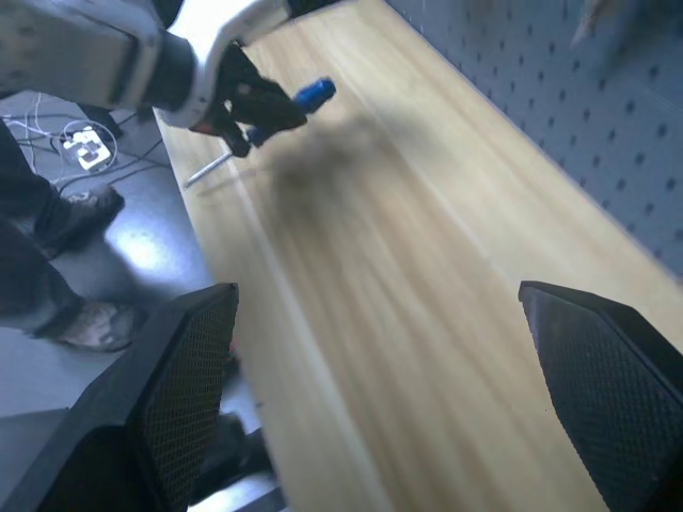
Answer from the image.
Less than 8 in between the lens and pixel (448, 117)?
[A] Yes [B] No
B
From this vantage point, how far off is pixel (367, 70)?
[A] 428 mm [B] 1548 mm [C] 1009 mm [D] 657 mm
A
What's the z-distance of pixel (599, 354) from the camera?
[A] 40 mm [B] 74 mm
B
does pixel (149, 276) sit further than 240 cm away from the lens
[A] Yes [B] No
B
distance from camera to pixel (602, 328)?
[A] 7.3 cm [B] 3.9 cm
A
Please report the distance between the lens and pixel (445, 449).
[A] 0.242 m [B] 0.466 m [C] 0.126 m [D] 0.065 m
A
